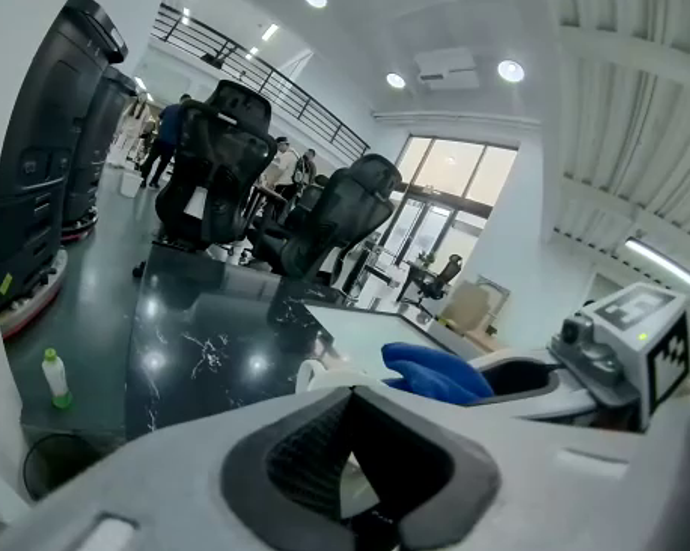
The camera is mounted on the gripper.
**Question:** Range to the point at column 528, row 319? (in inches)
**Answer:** 142.1 in

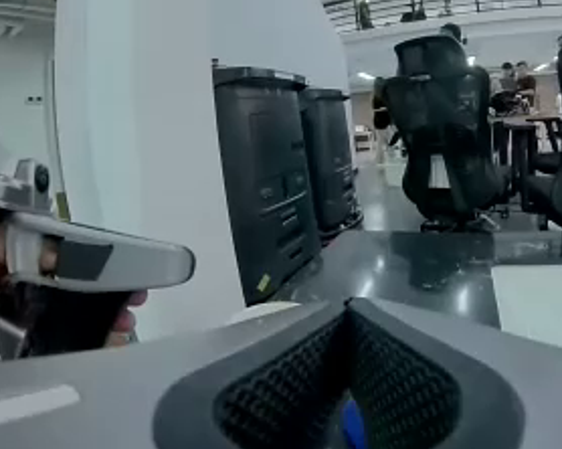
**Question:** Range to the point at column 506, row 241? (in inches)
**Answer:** 17.1 in

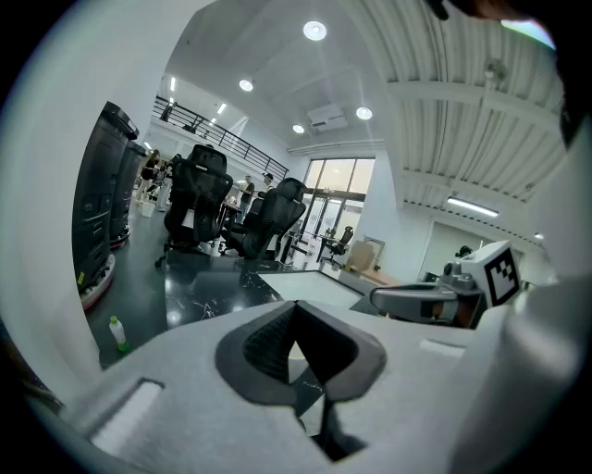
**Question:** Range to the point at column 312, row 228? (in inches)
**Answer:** 248.3 in

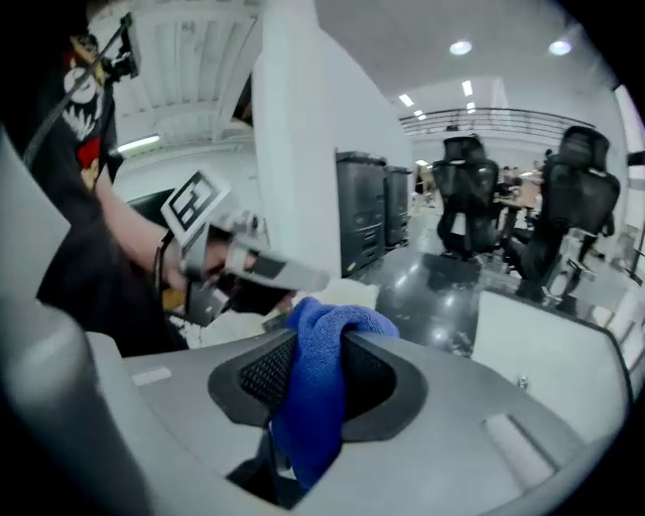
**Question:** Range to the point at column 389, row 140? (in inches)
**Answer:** 87.9 in

